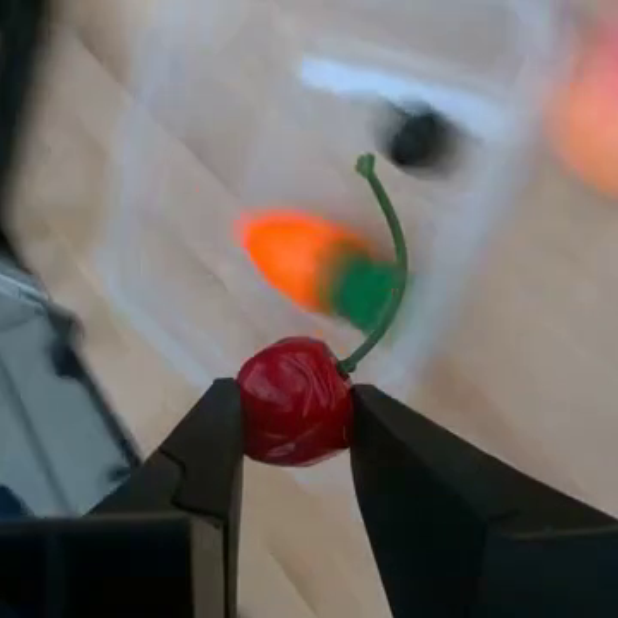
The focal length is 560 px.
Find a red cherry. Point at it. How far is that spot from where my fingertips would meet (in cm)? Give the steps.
Where the fingertips would meet: pixel (293, 409), depth ≈ 10.9 cm
Red cherry: pixel (296, 387), depth ≈ 10.5 cm
Forward = object depth - fingertip depth = 10.5 - 10.9 = -0.4 cm
Right of the fingertips ≈ 0.0 cm
Down from the fingertips ≈ -0.5 cm
Straight-line distance = sqrt(forward^2 + right^2 + down^2) = sqrt((-0.4)^2 + 0.0^2 + (-0.5)^2) = 0.6 cm
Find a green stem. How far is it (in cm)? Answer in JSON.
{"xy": [364, 165], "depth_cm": 24.2}
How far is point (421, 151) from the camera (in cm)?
22.3
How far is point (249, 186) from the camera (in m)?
0.297
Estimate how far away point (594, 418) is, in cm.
19.0
